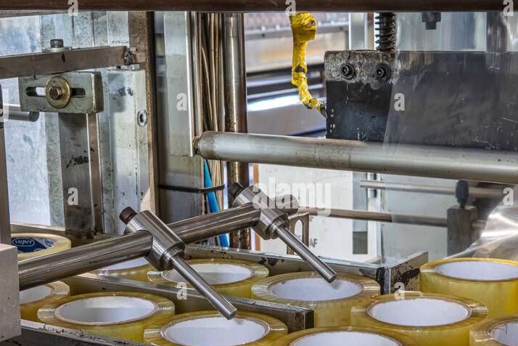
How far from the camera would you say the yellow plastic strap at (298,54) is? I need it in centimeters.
Approximately 142.2 centimeters
